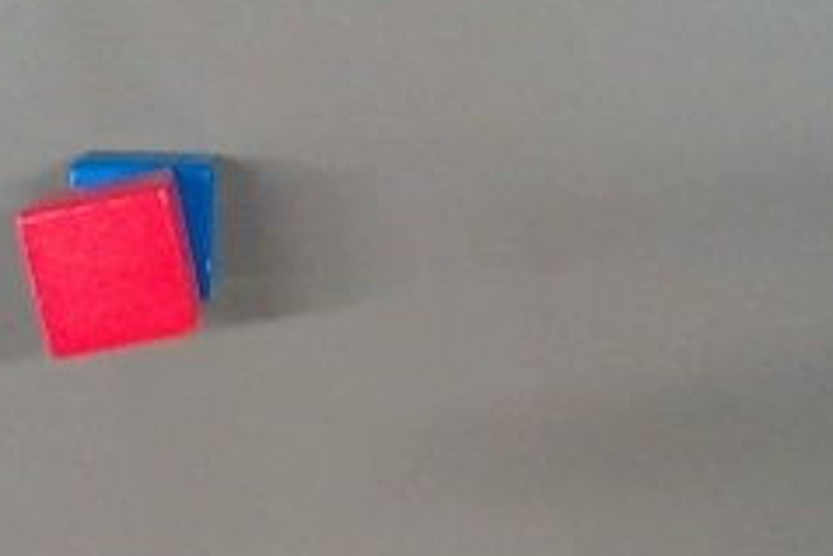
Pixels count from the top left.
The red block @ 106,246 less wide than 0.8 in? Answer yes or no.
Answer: no
